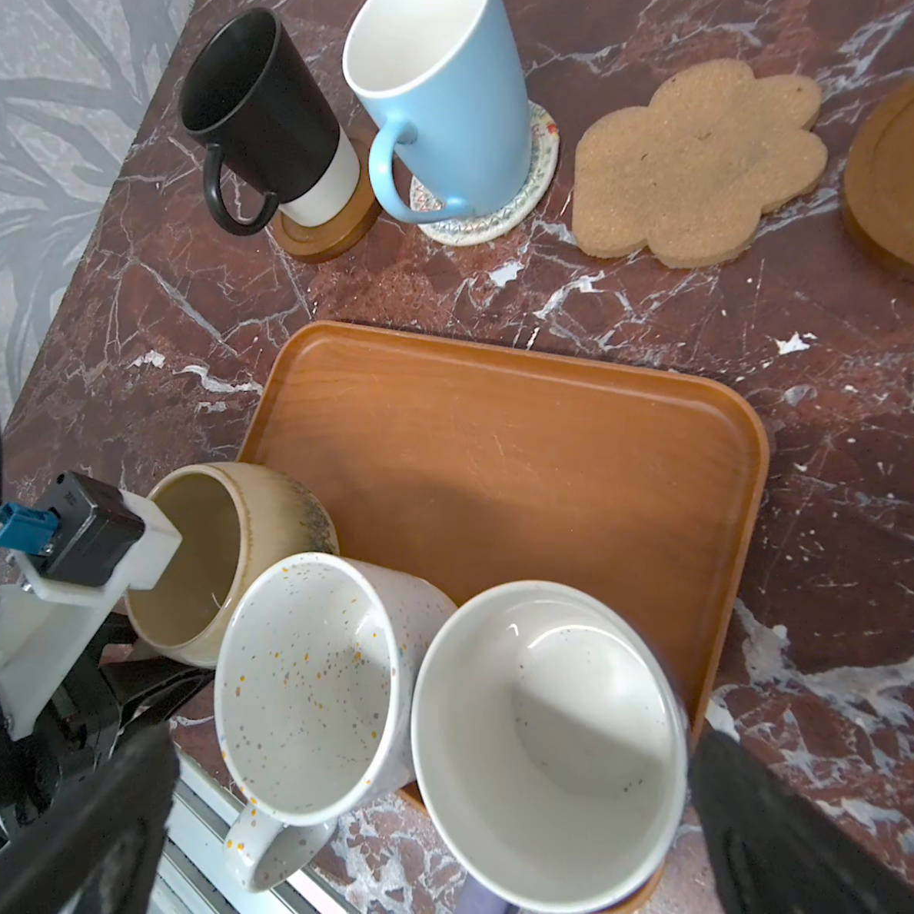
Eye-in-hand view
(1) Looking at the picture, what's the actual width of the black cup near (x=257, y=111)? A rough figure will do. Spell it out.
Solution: Eight centimetres.
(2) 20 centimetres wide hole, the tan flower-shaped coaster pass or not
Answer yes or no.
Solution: Yes.
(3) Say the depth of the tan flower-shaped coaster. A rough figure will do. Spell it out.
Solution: Twenty-eight centimetres.
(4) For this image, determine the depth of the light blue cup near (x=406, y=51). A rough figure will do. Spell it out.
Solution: Twenty-nine centimetres.
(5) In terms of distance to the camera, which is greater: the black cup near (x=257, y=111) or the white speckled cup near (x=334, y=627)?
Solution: The black cup.
